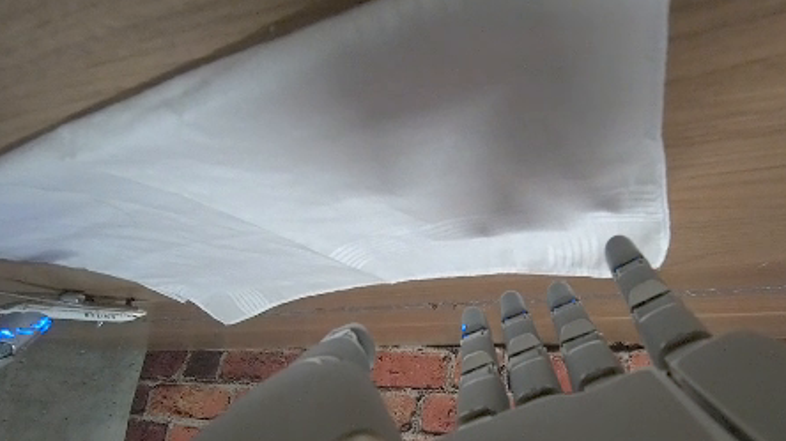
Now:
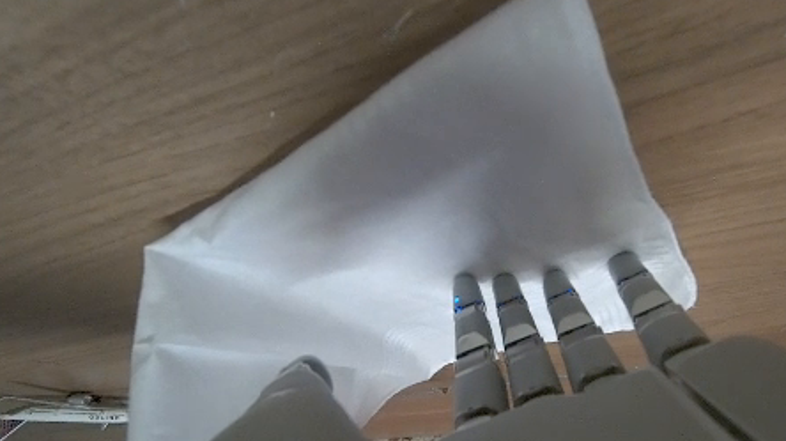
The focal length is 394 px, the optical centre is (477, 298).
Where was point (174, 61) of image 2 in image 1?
out of view
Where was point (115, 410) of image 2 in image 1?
[110, 309]
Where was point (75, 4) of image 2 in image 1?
out of view
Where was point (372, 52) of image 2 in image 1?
out of view
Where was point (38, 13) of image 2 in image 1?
out of view
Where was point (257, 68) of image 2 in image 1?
out of view
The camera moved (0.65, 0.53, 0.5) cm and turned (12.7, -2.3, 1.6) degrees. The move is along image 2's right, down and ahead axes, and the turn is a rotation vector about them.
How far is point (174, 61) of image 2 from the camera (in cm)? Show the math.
Same point in image 1: out of view, so can't triangulate
Depth by eye ≈ 9.6 cm
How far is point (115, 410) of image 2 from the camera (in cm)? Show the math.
Same point in image 1: (110, 309)
Lens distortion: small, but non-square pixels can throw off triangulation
Depth by eye ≈ 36.9 cm
